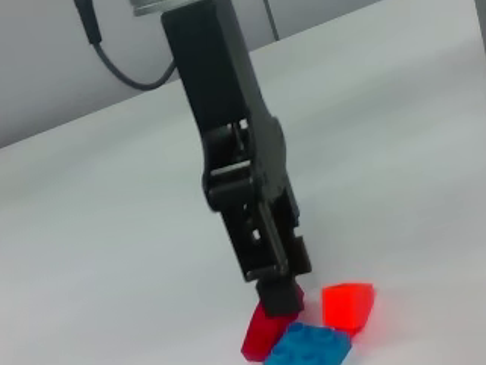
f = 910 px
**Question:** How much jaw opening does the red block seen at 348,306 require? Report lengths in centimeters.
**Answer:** It measures about 2.5cm.

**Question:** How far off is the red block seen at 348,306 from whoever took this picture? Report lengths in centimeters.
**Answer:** 45.0cm or so.

